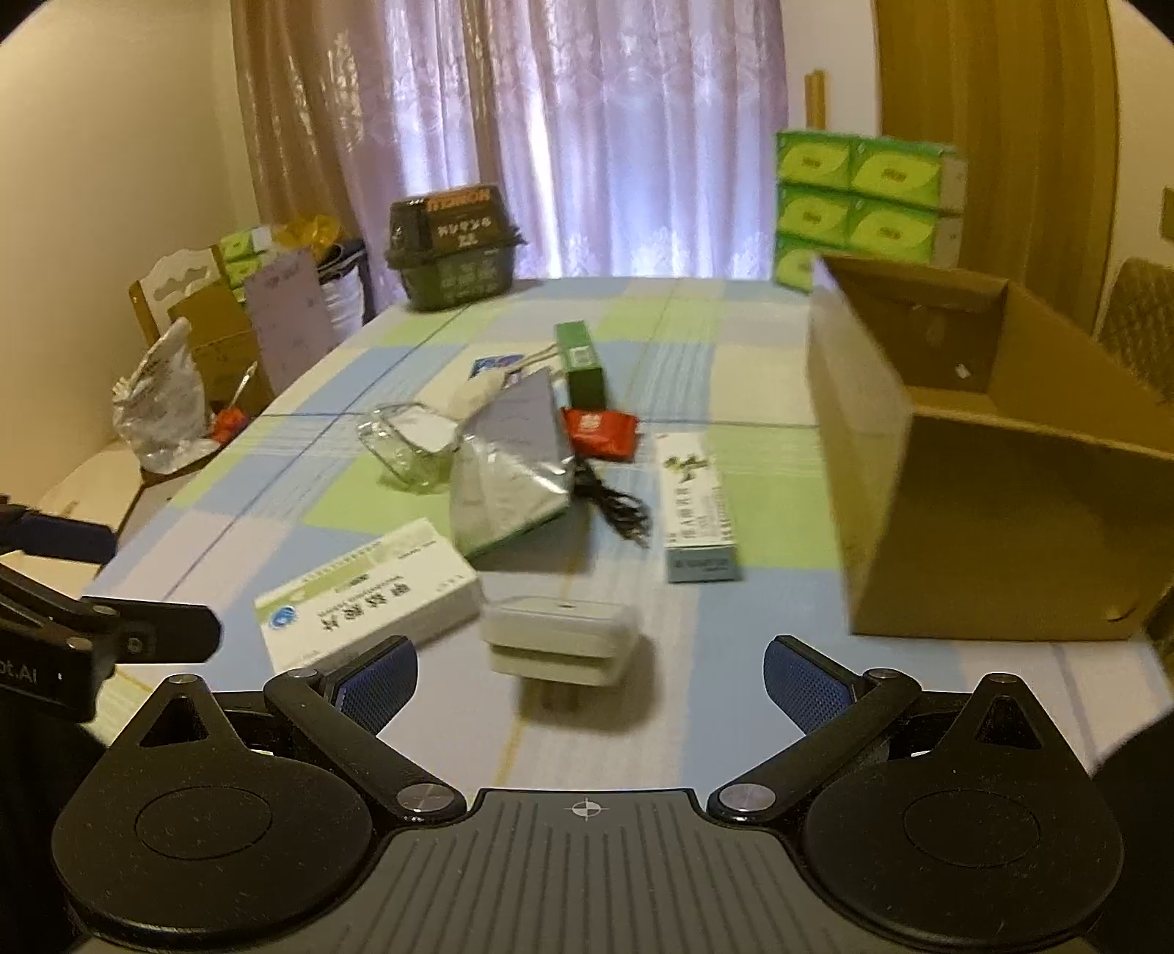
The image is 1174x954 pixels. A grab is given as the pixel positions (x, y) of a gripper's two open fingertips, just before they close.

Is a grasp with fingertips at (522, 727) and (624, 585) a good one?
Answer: Yes

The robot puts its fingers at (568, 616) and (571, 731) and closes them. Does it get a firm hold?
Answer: Yes

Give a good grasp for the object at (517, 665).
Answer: [[471, 680], [662, 633]]

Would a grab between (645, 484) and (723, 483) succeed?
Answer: Yes

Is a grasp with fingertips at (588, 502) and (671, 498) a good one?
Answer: No

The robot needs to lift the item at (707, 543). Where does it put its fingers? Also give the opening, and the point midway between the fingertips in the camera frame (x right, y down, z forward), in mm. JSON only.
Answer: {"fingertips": [[643, 509], [733, 506]], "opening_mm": 59, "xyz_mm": [67, 0, 350]}

